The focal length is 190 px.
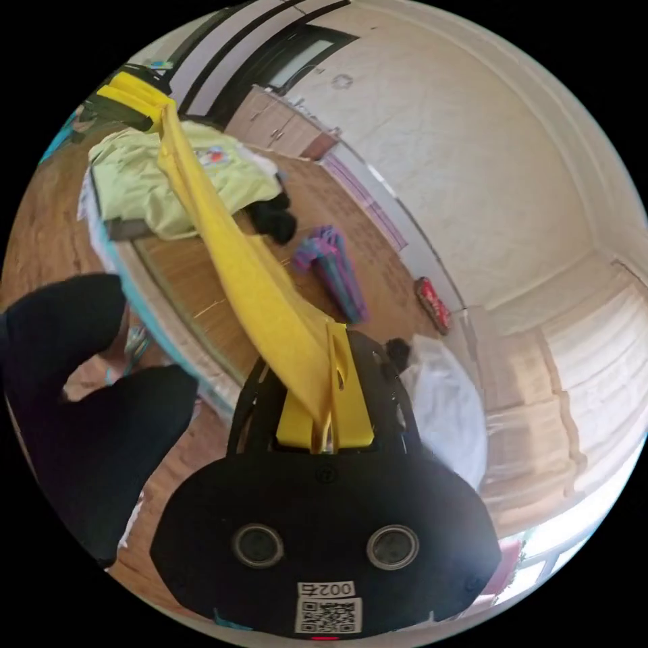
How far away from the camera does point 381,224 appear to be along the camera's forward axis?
78.75 inches

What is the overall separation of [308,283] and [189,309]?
0.474 meters

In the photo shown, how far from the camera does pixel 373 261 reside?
4.643ft

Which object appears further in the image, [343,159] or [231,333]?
[343,159]

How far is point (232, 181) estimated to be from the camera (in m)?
0.526

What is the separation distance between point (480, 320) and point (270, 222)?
2.297 metres

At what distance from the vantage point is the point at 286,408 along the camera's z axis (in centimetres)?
6.9

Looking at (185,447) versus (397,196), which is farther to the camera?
(397,196)

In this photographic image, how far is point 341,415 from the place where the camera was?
6.8 cm

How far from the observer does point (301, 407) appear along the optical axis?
2.81 inches

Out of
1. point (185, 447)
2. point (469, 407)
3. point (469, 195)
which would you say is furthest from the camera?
point (469, 195)

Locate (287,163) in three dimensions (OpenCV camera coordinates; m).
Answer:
(-0.329, -1.402, 1.243)

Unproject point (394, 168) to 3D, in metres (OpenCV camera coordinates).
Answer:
(0.773, -1.803, 1.615)

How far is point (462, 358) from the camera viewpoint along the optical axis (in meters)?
1.525

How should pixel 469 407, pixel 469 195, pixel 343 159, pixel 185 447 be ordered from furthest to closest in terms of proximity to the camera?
pixel 343 159
pixel 469 195
pixel 185 447
pixel 469 407

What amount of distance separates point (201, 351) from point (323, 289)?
1.839 feet

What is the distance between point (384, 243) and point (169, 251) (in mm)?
2026

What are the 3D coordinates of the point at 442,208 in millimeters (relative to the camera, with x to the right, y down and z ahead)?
(1286, -1314, 1621)

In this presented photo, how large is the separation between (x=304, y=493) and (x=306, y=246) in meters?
0.705

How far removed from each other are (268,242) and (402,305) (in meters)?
1.167

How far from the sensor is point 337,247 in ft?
2.666

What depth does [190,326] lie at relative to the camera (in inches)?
14.25

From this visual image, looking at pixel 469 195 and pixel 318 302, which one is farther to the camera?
pixel 469 195
